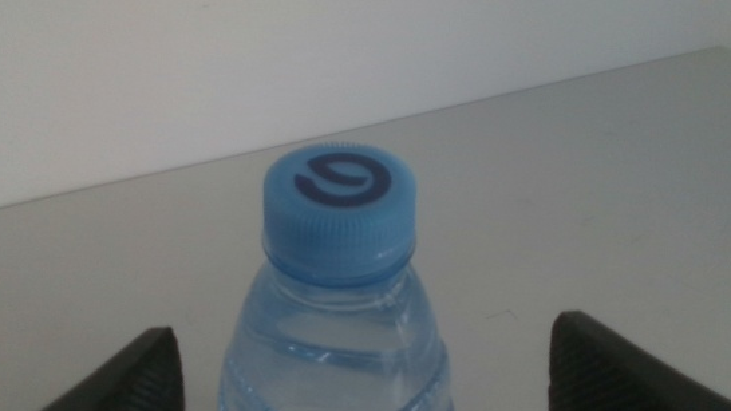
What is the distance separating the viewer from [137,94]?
0.374 metres

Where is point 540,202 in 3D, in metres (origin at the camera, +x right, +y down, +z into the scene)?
(0.115, -0.002, 0.402)

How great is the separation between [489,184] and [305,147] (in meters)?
0.135

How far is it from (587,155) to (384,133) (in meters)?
0.152

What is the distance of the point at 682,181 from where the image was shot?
16.94 inches

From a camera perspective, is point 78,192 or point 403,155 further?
point 403,155

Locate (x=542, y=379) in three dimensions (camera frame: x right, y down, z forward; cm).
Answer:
(8.2, 8.1, 28.2)

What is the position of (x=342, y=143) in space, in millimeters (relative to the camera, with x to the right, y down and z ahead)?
(-18, -46, 455)

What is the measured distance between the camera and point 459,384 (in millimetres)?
277

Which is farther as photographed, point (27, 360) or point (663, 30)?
point (663, 30)

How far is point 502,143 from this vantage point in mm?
464

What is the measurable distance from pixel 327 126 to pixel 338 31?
74 mm

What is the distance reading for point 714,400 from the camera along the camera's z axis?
83mm

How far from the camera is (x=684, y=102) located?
54.2 cm

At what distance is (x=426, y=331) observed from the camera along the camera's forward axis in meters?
0.304

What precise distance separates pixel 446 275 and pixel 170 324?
0.149 m

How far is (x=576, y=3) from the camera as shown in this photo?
49.1 centimetres

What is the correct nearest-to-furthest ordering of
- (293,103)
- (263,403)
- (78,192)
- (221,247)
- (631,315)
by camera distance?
(263,403)
(631,315)
(221,247)
(78,192)
(293,103)

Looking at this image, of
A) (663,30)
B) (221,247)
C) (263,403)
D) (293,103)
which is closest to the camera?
(263,403)

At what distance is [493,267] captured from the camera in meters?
0.346

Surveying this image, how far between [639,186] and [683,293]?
11.0 centimetres

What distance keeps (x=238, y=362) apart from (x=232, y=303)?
41 mm
